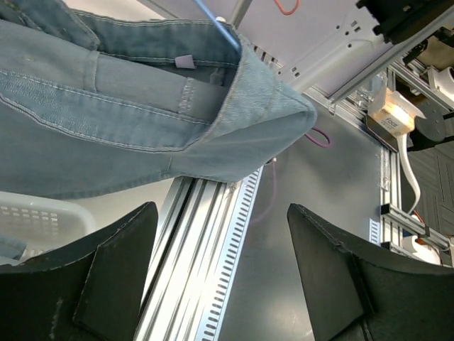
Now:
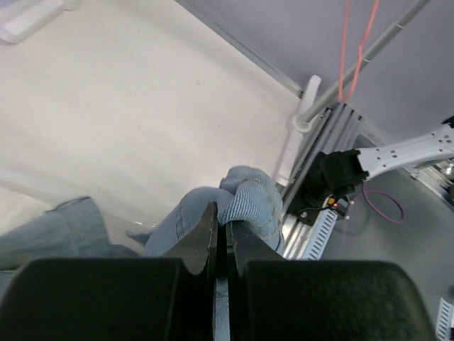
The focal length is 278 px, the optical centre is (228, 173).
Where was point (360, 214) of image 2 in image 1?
[287, 155]
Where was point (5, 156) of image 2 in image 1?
out of view
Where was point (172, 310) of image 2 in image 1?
on the gripper
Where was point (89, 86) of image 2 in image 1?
out of view
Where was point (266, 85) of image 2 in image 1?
hidden
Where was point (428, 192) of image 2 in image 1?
[346, 125]
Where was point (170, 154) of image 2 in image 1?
hidden
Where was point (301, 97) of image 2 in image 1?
hidden
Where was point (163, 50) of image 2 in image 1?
out of view
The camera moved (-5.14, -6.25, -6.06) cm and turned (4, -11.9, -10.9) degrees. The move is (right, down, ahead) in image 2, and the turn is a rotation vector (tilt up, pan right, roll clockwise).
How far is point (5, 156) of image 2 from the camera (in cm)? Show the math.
In image 1: out of view, so can't triangulate
Depth ≈ 48.8 cm
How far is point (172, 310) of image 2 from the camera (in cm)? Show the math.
In image 1: it moves with the camera, so can't triangulate
Depth ≈ 3.2 cm
